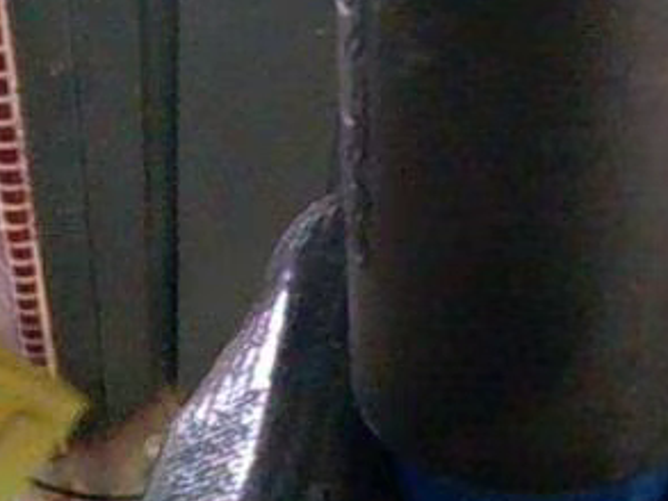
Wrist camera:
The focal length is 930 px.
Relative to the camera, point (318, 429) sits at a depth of 65 mm.
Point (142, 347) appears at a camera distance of 881 mm.
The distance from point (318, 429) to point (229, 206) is 690 mm.
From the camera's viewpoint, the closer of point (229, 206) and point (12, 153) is point (12, 153).
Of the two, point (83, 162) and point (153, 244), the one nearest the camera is point (83, 162).
